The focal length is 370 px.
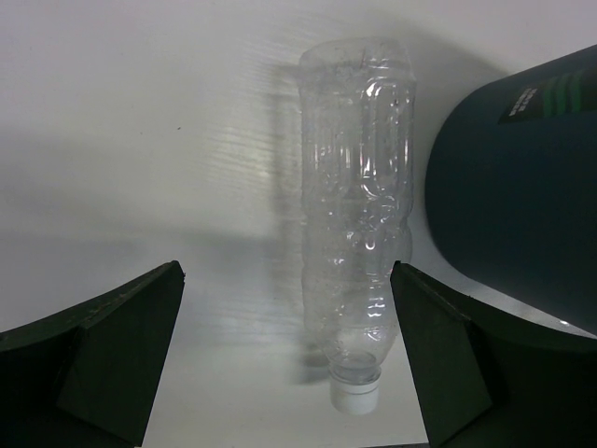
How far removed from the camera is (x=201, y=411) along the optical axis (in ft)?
0.754

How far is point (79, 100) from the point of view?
0.606ft

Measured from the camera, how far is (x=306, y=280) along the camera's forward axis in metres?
0.215

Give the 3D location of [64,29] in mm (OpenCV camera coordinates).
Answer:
(-117, -96, 179)

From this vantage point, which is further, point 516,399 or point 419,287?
point 419,287

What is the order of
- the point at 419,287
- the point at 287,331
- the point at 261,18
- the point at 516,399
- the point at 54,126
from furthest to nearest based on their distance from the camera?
the point at 287,331 > the point at 261,18 > the point at 54,126 > the point at 419,287 > the point at 516,399

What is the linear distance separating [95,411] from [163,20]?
0.187m

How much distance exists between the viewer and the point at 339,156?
19.4 centimetres

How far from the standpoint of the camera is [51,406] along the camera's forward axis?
0.241 ft

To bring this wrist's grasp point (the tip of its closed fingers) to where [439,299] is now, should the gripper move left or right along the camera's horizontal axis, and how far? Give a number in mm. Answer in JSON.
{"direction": "right", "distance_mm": 45}

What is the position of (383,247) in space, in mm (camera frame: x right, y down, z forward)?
(44, 13, 197)

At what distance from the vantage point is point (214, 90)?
205 mm

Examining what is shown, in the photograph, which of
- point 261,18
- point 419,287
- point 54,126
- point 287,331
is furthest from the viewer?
point 287,331

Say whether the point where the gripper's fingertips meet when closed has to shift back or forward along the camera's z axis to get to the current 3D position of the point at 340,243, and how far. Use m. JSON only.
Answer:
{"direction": "forward", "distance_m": 0.048}

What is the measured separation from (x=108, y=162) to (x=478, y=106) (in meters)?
0.224

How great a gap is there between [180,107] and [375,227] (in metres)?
0.125

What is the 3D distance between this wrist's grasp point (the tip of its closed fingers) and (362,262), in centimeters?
6.0

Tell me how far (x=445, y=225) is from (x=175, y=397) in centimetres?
20.5

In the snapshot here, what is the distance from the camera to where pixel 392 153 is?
191mm

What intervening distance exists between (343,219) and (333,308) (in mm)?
51

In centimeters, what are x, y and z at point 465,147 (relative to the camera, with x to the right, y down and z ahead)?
(10.2, -4.8, 22.6)

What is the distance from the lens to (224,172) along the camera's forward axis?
213 mm

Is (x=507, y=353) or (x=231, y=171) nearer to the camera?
(x=507, y=353)

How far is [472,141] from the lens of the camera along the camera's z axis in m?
0.221

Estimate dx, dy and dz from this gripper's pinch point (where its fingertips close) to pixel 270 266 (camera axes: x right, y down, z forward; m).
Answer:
(-0.013, 0.008, 0.082)

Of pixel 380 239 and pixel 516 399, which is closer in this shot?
pixel 516 399

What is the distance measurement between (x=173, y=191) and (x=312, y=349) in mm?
138
